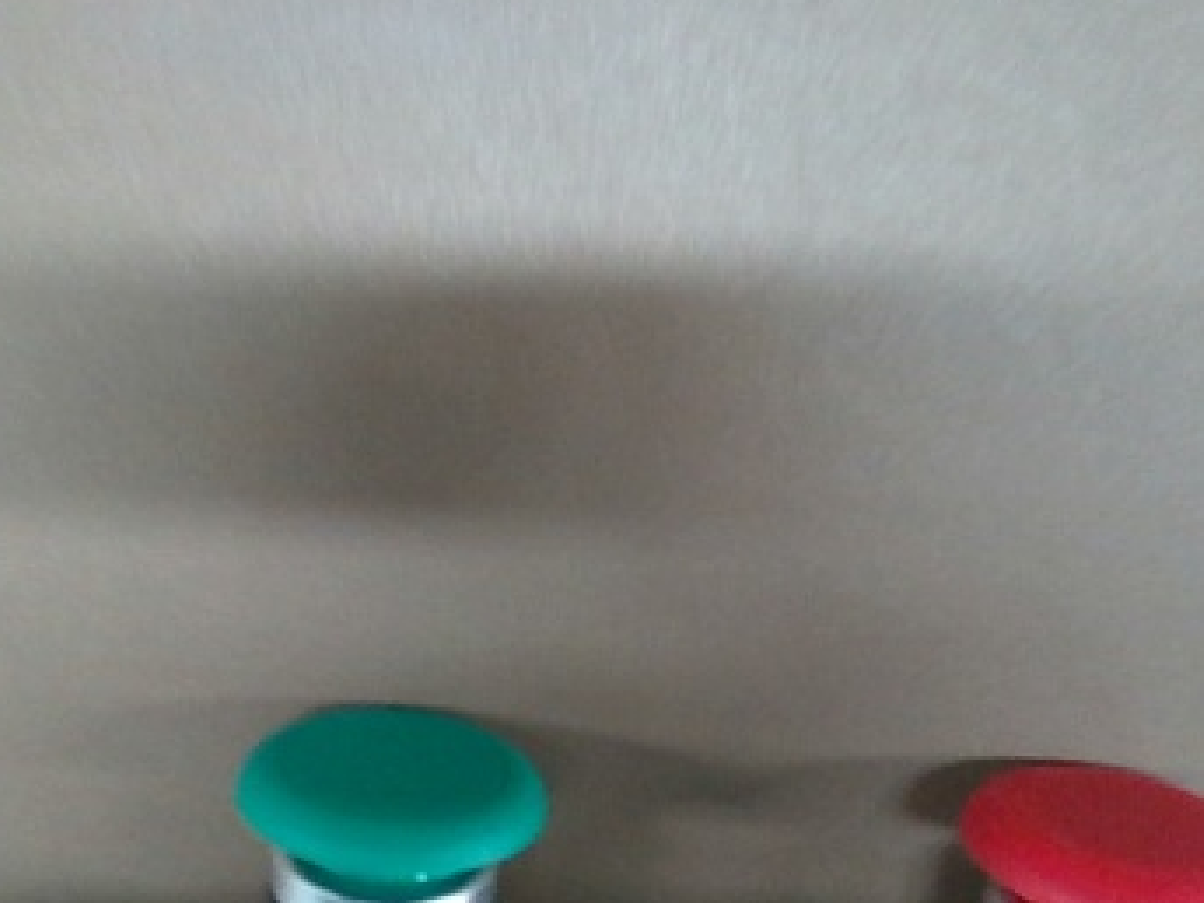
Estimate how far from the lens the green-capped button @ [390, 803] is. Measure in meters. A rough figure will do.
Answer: 0.17 m
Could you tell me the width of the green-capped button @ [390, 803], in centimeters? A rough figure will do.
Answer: 4 cm
